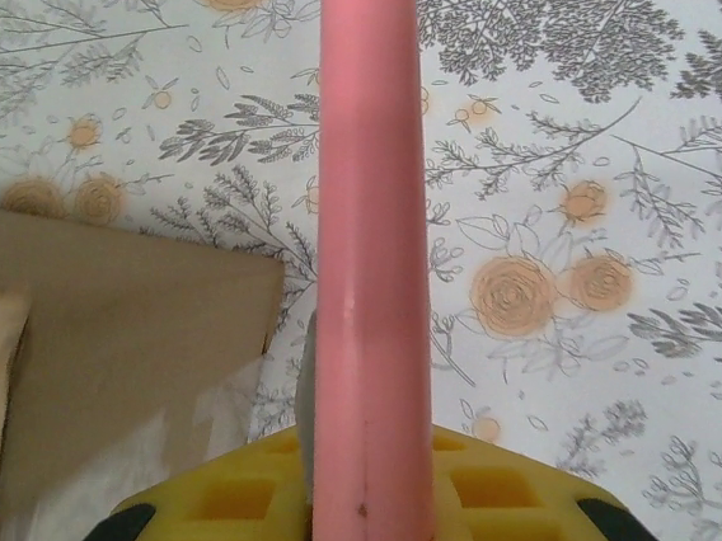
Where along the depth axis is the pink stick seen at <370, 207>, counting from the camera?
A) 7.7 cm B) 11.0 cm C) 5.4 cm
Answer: C
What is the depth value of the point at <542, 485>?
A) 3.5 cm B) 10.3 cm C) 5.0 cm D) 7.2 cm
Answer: D
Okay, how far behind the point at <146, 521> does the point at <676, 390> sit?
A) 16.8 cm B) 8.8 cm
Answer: A
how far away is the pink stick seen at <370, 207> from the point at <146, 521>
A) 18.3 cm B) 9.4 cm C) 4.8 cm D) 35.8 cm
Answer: C
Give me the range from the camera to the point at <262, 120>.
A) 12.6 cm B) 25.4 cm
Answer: B
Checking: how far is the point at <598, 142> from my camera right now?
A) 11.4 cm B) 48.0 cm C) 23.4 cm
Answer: C
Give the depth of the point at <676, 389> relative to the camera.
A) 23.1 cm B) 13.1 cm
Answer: A
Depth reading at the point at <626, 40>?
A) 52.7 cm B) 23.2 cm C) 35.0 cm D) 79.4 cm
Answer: B
